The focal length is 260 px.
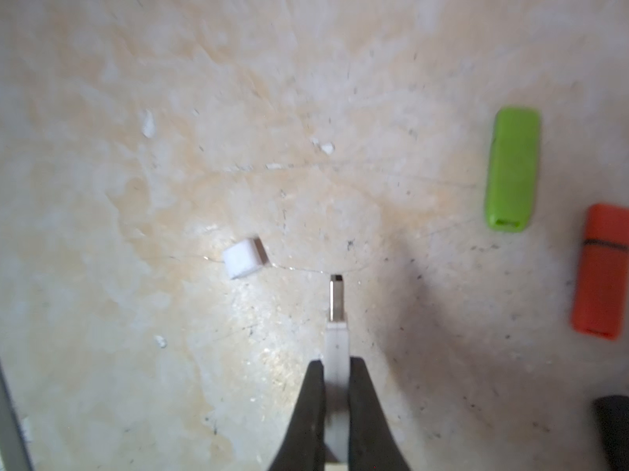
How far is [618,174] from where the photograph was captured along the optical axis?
0.396ft

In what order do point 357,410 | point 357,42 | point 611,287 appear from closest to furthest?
point 357,410, point 611,287, point 357,42

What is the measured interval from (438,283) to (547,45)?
0.135 metres

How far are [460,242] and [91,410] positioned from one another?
0.233 m

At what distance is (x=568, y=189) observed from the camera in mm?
125

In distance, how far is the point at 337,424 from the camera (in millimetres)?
77

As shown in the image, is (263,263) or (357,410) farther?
(263,263)

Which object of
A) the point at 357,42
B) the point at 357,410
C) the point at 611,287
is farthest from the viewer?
the point at 357,42

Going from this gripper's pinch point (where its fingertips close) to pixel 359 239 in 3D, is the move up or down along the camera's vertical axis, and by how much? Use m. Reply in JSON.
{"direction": "up", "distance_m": 0.048}

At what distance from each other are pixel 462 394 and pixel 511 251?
7.1 centimetres

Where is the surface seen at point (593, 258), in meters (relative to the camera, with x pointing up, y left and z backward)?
(-0.010, -0.130, -0.113)

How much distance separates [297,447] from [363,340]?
0.083 meters

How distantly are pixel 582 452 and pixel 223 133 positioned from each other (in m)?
0.242

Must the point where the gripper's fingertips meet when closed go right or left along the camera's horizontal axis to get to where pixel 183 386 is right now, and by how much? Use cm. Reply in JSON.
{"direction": "left", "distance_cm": 8.2}

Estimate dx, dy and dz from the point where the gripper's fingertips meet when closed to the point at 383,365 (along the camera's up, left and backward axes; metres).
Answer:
(-0.014, -0.029, -0.041)

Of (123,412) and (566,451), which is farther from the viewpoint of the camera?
(123,412)

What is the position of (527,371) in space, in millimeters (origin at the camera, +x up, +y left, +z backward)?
(-62, -104, -122)

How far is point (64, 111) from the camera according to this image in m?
0.195

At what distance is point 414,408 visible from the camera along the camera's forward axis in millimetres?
131

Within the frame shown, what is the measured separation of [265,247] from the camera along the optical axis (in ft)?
0.509

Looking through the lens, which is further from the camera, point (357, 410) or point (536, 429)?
point (536, 429)

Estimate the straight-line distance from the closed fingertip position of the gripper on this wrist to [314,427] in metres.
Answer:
0.030

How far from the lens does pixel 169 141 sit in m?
0.175

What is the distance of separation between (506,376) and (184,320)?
17.5 cm

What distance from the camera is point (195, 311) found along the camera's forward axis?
6.33 inches

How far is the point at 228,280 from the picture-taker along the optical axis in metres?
0.158

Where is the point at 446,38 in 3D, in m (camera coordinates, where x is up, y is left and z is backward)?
(0.105, -0.076, -0.144)
